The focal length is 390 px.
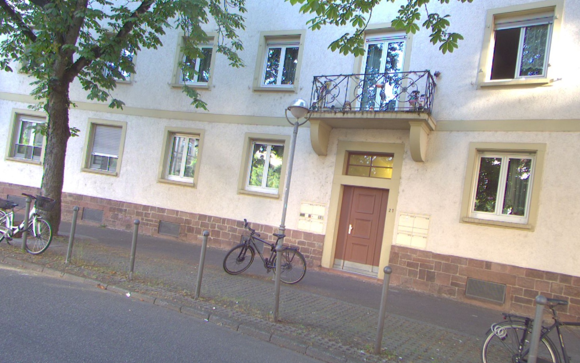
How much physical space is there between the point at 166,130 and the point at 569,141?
36.4ft

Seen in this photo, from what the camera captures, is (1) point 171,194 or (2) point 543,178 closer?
(2) point 543,178

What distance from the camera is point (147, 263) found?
8.33 metres

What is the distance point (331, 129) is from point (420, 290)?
4.66 m

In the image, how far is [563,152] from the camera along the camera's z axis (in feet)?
25.8

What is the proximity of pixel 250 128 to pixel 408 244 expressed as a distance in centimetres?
570

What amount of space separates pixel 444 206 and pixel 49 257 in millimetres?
8469

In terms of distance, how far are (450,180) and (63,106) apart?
9275mm

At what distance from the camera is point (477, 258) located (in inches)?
332

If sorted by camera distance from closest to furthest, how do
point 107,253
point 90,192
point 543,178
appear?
point 543,178, point 107,253, point 90,192

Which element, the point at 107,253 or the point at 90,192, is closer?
the point at 107,253

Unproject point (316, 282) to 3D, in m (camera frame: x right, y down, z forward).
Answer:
(0.60, 2.18, 8.55)

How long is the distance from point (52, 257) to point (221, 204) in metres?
5.04

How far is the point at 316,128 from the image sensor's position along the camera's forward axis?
10208 mm

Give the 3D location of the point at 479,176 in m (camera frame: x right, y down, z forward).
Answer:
(4.40, -0.11, 8.89)

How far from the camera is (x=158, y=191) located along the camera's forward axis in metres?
12.9

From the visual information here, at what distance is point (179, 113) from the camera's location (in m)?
13.0

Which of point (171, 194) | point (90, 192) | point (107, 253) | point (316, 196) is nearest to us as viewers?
point (107, 253)

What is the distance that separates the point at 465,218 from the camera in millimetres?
8690

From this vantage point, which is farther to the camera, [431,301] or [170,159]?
[170,159]

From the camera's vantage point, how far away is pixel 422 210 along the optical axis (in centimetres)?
930

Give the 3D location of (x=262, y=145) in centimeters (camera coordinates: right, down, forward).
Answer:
(-81, -104, 1191)

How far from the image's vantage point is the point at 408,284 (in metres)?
9.02
